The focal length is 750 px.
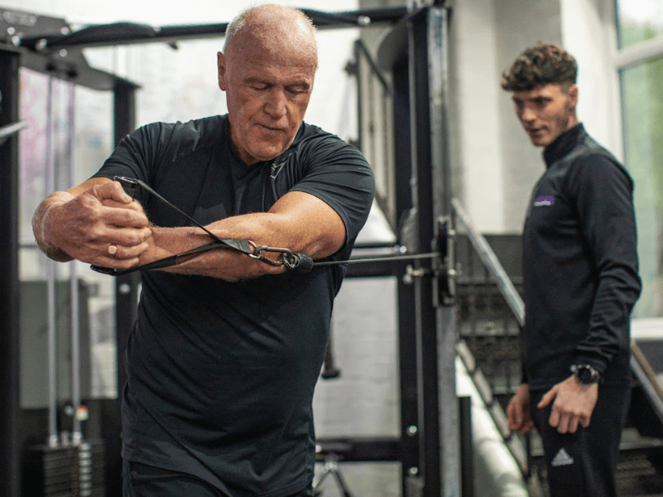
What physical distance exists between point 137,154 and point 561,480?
4.41 feet

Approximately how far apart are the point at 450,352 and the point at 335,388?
5.43 feet

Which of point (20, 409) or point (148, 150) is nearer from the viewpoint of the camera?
point (148, 150)

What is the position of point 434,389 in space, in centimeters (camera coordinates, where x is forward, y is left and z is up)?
(278, -38, -52)

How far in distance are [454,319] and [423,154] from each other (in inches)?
24.8

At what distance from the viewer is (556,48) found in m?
2.20

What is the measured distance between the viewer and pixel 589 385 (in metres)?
1.86

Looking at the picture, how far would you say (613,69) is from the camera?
502 centimetres

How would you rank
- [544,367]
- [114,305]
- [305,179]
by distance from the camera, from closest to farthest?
[305,179] < [544,367] < [114,305]

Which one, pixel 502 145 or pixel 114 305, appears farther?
pixel 502 145

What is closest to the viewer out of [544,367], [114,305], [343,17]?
[544,367]

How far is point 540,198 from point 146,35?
163cm

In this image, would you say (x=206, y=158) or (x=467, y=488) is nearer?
(x=206, y=158)

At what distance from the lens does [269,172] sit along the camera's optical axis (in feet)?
4.48

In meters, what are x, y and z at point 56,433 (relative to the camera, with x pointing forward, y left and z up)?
(3.28, 1.21, -0.81)

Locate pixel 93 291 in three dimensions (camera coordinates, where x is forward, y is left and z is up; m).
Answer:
(4.00, 1.28, -0.23)

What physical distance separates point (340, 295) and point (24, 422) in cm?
184

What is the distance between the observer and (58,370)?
386 cm

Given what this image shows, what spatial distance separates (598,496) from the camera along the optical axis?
1.88 metres

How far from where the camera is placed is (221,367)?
1.24 metres

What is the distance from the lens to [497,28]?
5.44m

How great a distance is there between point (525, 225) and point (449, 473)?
1.07 metres

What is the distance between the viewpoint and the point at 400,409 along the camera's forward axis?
3187 millimetres
